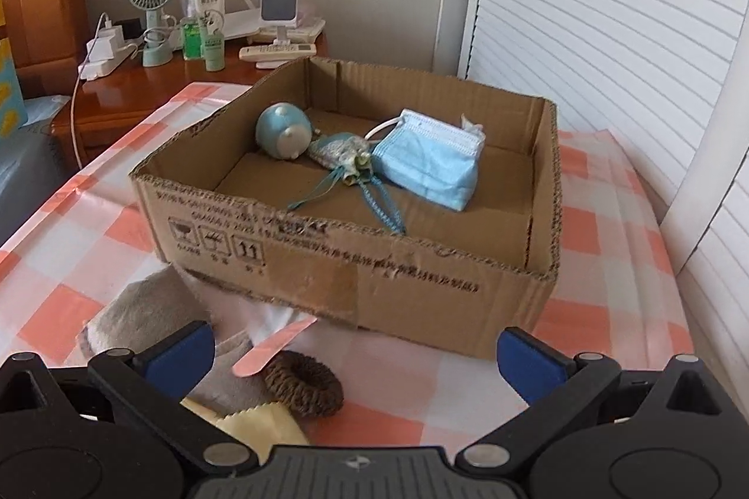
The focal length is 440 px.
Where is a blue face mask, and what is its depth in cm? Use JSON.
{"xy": [430, 157], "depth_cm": 33.1}
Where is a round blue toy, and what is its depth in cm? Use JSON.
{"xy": [285, 130], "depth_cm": 34.8}
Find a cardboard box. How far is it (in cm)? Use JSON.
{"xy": [476, 272], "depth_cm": 20.2}
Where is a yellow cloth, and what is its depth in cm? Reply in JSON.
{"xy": [262, 426], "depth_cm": 18.9}
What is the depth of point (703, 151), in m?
0.298
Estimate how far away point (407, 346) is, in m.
0.259
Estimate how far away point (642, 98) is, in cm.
42.1
